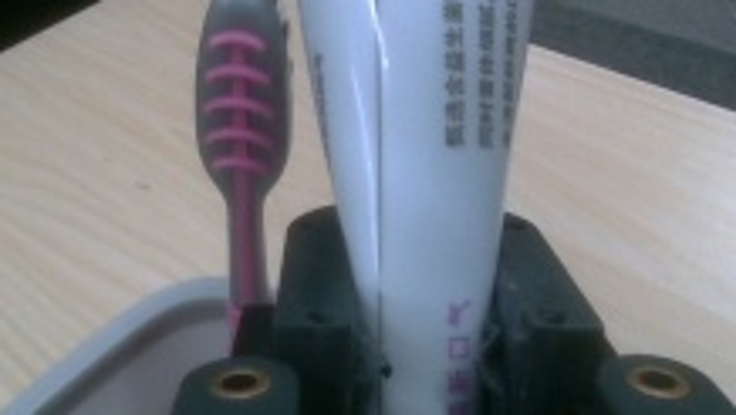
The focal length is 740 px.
Check which of the point at (129, 167) and the point at (72, 376) is farther from the camera. Use a full sentence.
Between the point at (129, 167) and the point at (72, 376), the object deeper in the scene is the point at (129, 167).

What's the depth of the point at (129, 156) in this frame? Answer in m. Use a full sentence.
In this image, the depth of the point at (129, 156) is roughly 0.371 m.

I want to know how far the point at (582, 322) is from the point at (595, 241). Answer in m. Use a full sentence.
Taking depth into account, the point at (582, 322) and the point at (595, 241) are 0.240 m apart.

please estimate depth for the point at (325, 254)
Answer in m. Use a full sentence.
Relative to the camera, the point at (325, 254) sits at a depth of 0.088 m.

Which has the lower depth value, the point at (582, 322) or the point at (595, 241)? Use a full sentence.
Comparing the point at (582, 322) and the point at (595, 241), the smaller distance from the camera belongs to the point at (582, 322).

Checking: how far is the point at (129, 167) from the point at (504, 308)? Answer in m. Use a full sentence.
The actual distance between the point at (129, 167) and the point at (504, 308) is close to 0.315 m.

Guess how far the point at (504, 308) is from the lens. Answer in m. Use a full sentence.
Looking through the camera, the point at (504, 308) is about 0.081 m away.

